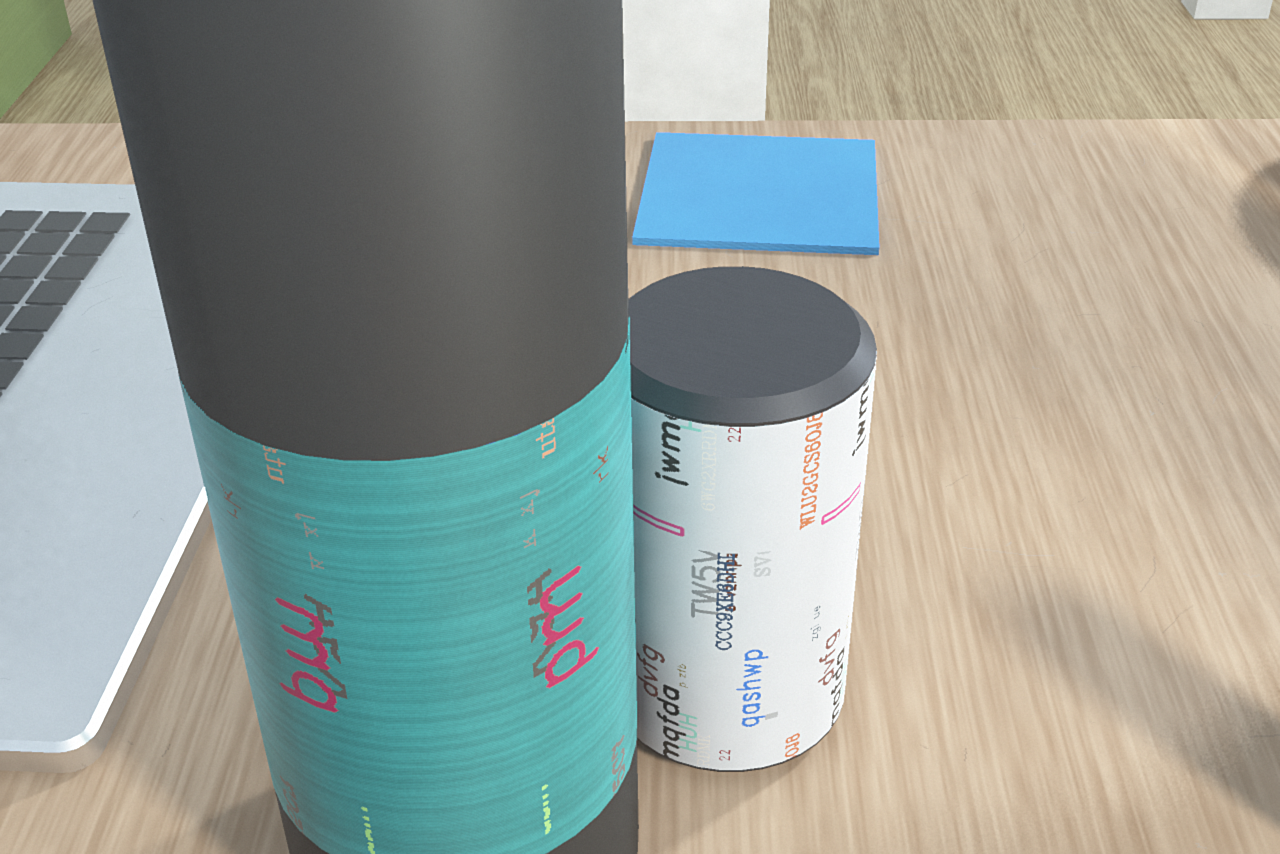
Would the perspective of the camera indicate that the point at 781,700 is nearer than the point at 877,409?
Yes

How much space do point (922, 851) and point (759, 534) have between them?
0.324ft

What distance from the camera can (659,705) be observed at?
39.4cm

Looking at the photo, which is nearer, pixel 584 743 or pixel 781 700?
pixel 584 743

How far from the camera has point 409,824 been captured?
32.0cm

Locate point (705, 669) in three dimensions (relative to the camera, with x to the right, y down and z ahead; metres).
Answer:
(0.016, 0.061, 0.380)

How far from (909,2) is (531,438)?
9.051ft

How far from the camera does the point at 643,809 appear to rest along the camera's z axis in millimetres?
396

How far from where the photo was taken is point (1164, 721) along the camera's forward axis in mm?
419

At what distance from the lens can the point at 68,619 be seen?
17.32 inches

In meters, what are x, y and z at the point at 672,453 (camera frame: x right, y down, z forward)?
(0.007, 0.006, 0.344)

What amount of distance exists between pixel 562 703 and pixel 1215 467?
11.46 inches

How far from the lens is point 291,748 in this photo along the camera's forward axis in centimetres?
32.2

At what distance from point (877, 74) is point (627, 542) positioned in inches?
93.99

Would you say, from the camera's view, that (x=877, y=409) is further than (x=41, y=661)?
Yes

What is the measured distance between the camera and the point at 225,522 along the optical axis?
292 millimetres

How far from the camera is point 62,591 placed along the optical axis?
0.45 metres
